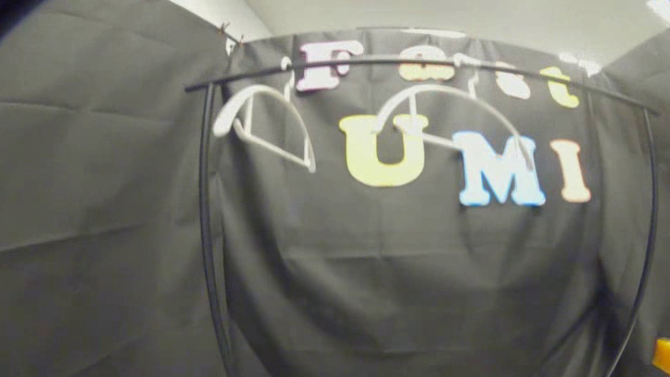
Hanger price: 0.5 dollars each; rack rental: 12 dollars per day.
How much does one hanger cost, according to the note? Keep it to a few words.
0.5 dollars each

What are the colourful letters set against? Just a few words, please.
A black fabric backdrop

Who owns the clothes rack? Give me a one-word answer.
Unknown

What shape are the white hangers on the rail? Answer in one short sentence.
They have a curved, arched top with a straight bar across the bottom.

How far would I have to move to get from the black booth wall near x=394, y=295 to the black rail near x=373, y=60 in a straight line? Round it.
82 cm.

